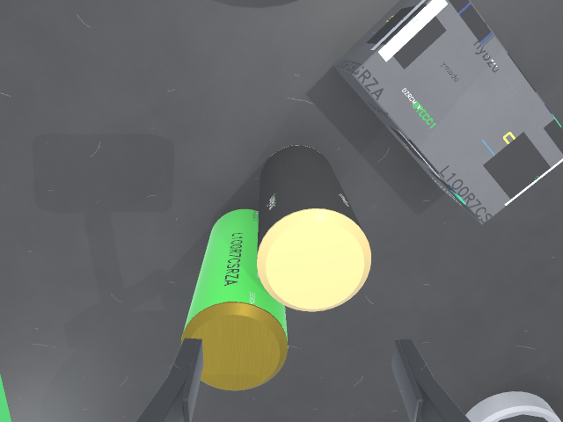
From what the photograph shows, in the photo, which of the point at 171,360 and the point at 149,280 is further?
the point at 171,360

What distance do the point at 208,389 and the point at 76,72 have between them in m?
0.276

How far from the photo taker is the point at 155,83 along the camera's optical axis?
303 millimetres

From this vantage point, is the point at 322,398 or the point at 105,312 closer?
the point at 105,312

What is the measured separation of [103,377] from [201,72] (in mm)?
270

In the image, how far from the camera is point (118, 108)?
1.013 ft

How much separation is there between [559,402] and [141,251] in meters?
0.396

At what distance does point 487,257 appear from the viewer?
0.359 meters

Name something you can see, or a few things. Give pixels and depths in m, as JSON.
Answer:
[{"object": "can", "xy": [308, 233], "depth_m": 0.200}, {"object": "box", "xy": [456, 102], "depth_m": 0.242}]

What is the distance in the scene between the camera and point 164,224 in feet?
1.116

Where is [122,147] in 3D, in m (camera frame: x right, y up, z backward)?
(-0.111, 0.045, -0.318)

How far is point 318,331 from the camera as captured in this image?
379 millimetres

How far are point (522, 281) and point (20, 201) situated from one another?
0.392 m

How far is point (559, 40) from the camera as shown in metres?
0.302

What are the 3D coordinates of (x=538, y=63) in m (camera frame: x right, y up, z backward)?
(0.174, 0.100, -0.307)

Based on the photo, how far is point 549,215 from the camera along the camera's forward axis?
348mm

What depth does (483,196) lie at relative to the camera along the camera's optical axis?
0.860ft

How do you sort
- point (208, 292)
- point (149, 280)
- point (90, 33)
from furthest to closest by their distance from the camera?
1. point (149, 280)
2. point (90, 33)
3. point (208, 292)
